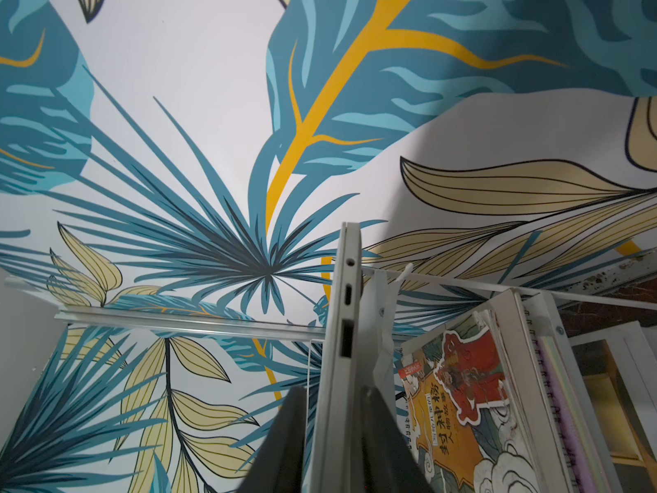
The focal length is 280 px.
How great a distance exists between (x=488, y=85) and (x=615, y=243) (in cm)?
29.7

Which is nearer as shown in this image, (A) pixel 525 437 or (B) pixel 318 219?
(A) pixel 525 437

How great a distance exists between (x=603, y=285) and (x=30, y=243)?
84.6 cm

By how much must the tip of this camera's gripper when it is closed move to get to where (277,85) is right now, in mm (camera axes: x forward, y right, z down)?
(106, -39, -160)

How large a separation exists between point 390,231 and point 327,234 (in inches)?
3.17

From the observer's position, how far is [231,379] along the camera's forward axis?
67.6 centimetres

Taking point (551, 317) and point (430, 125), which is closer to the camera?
point (430, 125)

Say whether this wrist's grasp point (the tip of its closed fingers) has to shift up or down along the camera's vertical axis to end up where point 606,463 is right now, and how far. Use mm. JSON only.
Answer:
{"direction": "down", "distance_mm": 104}

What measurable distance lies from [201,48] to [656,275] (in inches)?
20.51

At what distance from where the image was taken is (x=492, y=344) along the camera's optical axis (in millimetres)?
272

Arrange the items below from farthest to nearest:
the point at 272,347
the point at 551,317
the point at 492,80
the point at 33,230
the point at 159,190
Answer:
the point at 272,347, the point at 33,230, the point at 159,190, the point at 551,317, the point at 492,80

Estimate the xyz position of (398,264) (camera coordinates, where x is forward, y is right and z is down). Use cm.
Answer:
(41.7, 10.6, 2.5)

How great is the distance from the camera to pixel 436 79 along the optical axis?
0.622 feet

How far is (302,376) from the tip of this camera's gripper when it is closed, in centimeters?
66.7

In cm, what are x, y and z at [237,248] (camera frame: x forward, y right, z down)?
(41.2, -13.4, 0.3)

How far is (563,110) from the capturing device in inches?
7.89

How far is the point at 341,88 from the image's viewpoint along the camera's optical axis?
200 millimetres

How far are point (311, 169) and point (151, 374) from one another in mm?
649

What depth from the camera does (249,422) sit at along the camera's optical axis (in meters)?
0.643

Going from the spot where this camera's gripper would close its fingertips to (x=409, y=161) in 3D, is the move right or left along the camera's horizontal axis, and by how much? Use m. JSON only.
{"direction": "right", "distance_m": 0.072}

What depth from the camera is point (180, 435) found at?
61.0 centimetres

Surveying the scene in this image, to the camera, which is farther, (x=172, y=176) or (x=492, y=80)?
(x=172, y=176)

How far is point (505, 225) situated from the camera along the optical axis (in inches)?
12.65

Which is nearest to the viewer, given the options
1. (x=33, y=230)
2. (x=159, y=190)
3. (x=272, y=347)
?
(x=159, y=190)

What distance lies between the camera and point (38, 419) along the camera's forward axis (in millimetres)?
578

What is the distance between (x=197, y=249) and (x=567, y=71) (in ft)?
1.460

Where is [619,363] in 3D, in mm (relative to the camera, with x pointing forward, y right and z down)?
(302, 321, 121)
